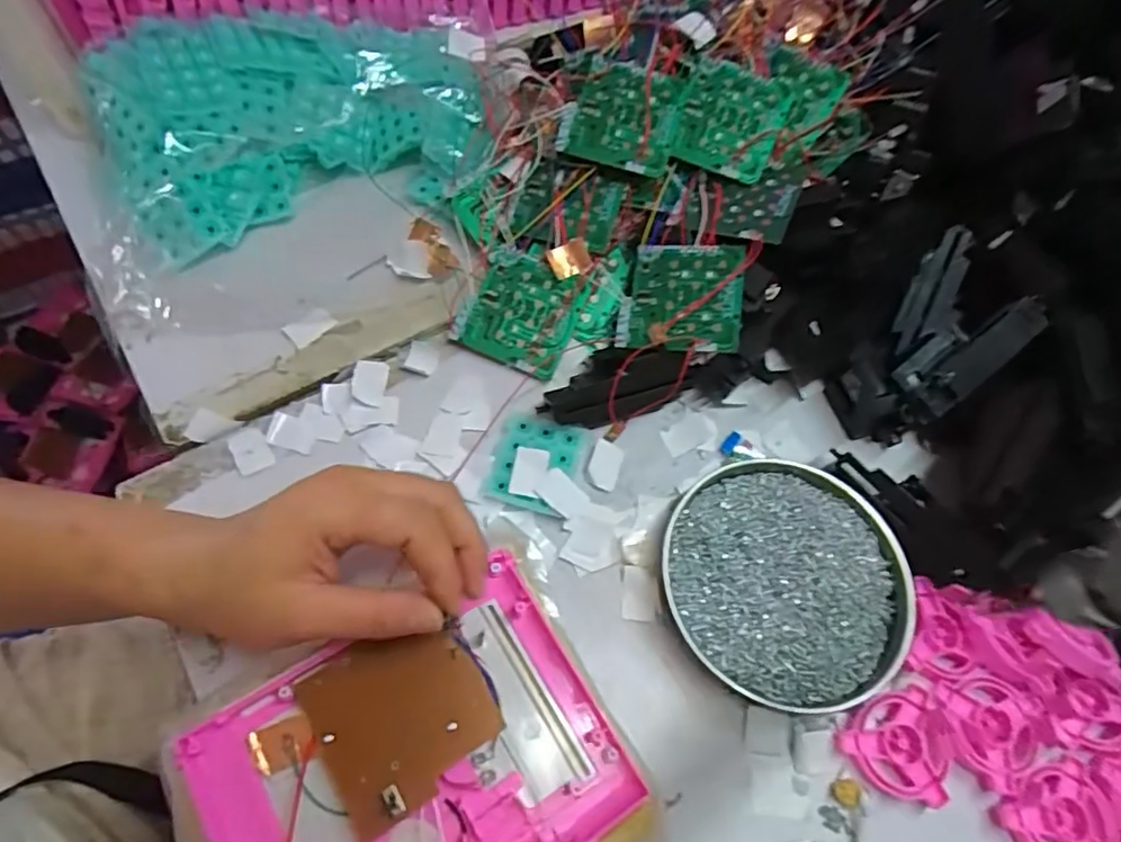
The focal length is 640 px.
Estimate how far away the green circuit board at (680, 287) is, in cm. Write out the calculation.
Opposite edges: (623, 300), (742, 300)
Real size ~ 7.5 cm
Size in pixels = 742 - 623 = 119 px
Distance = focal length * real size / size in pixels = 640 * 7.5 / 119 = 40.3 cm
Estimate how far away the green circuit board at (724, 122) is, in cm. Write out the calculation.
Opposite edges: (749, 70), (707, 171)
Real size ~ 7.3 cm
Size in pixels = sqrt((749 - 707)**2 + (171 - 70)**2) = 109 px
Distance = focal length * real size / size in pixels = 640 * 7.3 / 109 = 42.9 cm
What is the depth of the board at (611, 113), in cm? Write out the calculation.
Opposite edges: (559, 126), (668, 156)
Real size ~ 7.5 cm
Size in pixels = sqrt((668 - 559)**2 + (156 - 126)**2) = 113 px
Distance = focal length * real size / size in pixels = 640 * 7.5 / 113 = 42.5 cm
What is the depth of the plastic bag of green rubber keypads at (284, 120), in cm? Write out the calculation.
Opposite edges: (110, 161), (473, 67)
Real size ~ 25.3 cm
Size in pixels = sqrt((473 - 110)**2 + (161 - 67)**2) = 375 px
Distance = focal length * real size / size in pixels = 640 * 25.3 / 375 = 43.2 cm
